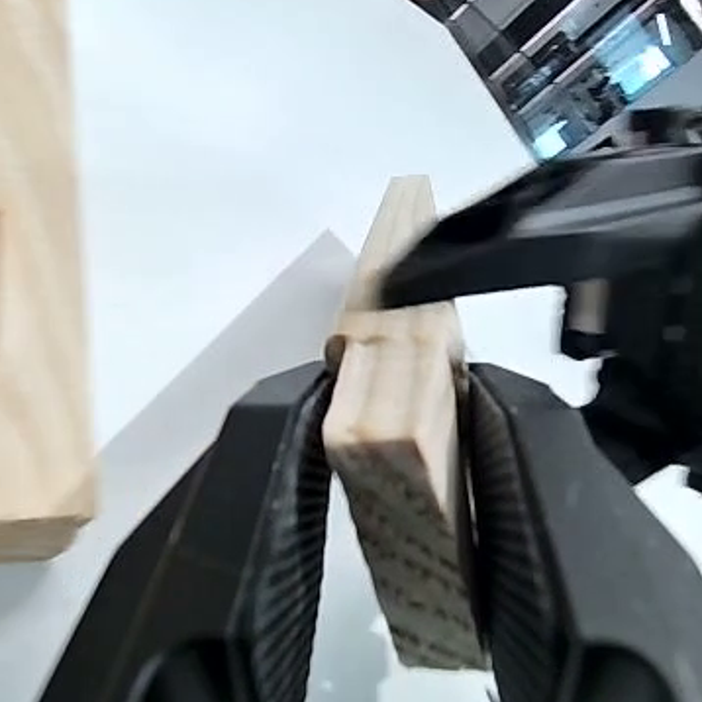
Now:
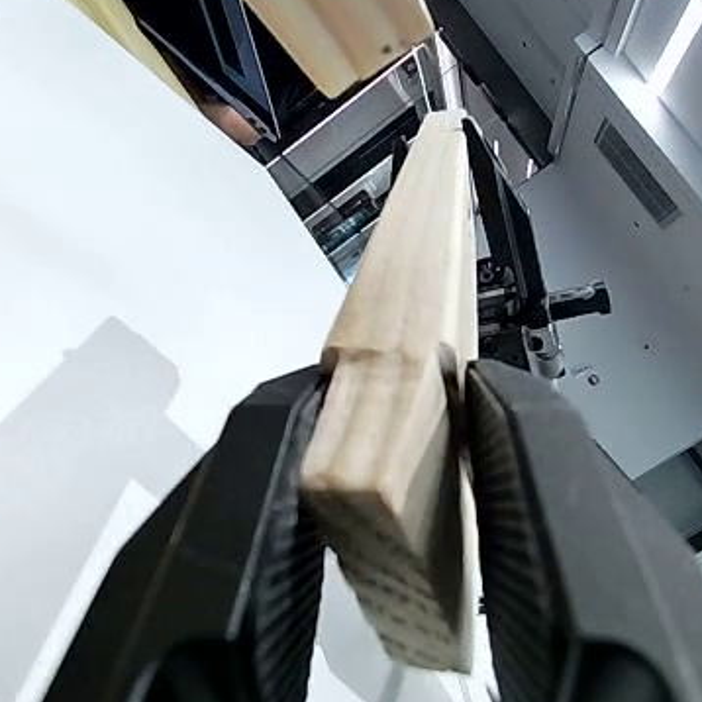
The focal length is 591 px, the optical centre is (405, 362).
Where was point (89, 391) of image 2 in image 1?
[243, 330]
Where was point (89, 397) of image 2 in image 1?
[243, 337]
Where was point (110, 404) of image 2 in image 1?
[265, 343]
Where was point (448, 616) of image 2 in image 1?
on the gripper
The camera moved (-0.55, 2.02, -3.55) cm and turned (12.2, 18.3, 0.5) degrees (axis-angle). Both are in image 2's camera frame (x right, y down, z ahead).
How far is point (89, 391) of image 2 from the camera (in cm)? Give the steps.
In image 1: (243, 330)
Lens distortion: small
Corrected for the turn = (243, 330) rotated by (-12.2, -18.3, -0.5) degrees = (8, 465)
Disparity in x = 8 - 89 = -81 px
Pixels from centre = 8 - 405 = -397 px
Depth = (focal length · move right - pixels from centre · move ahead) / disparity = (591 · (-0.55) - (-397) · (-3.55)) / (-81) = (-325.05 - 1409.35) / (-81) = -1734.4 / (-81) = 21.4 cm
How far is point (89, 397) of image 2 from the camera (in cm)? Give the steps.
In image 1: (243, 337)
Lens distortion: small
Corrected for the turn = (243, 337) rotated by (-12.2, -18.3, -0.5) degrees = (7, 474)
Disparity in x = 7 - 89 = -82 px
Pixels from centre = 7 - 405 = -398 px
Depth = (focal length · move right - pixels from centre · move ahead) / disparity = (591 · (-0.55) - (-398) · (-3.55)) / (-82) = (-325.05 - 1412.9) / (-82) = -1737.95 / (-82) = 21.2 cm
